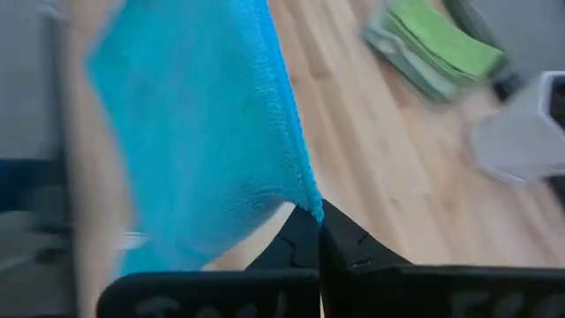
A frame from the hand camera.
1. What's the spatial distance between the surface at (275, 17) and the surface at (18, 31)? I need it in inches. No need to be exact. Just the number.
16
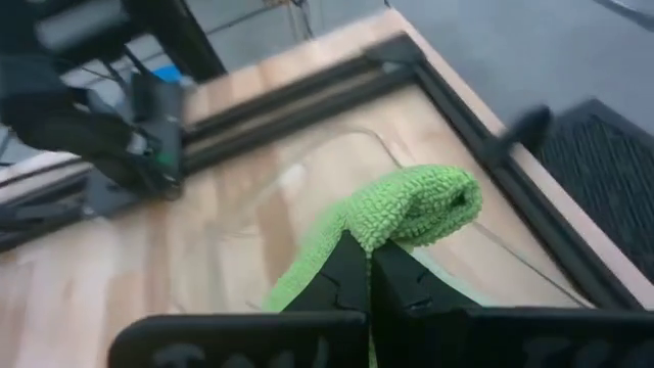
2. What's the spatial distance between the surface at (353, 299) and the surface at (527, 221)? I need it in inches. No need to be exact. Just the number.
10
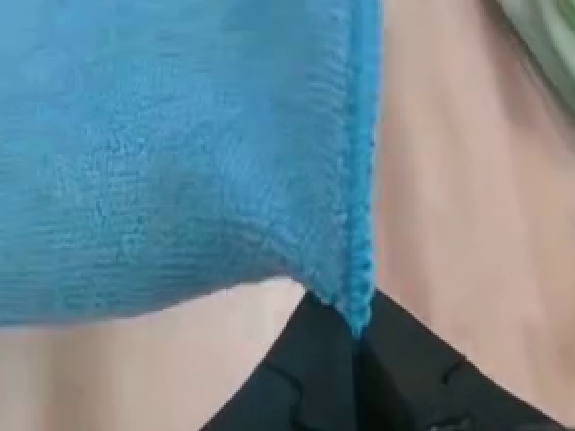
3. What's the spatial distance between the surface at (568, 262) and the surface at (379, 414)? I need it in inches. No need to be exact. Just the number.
19
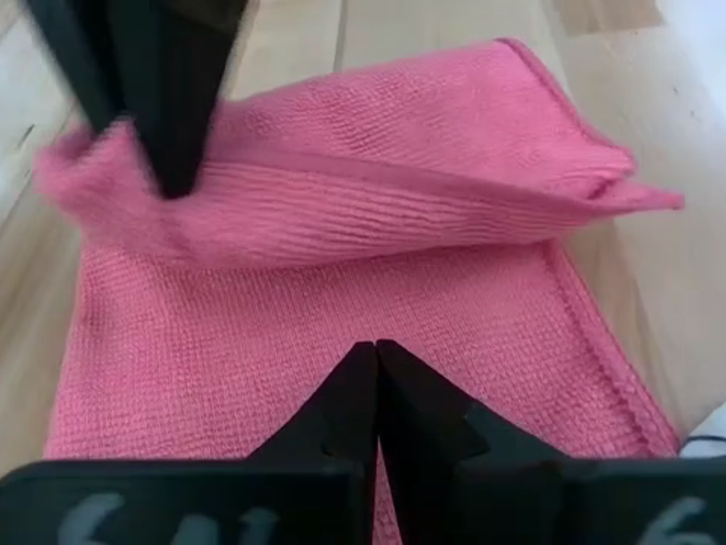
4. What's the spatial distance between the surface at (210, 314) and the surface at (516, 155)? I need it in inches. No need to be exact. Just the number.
4
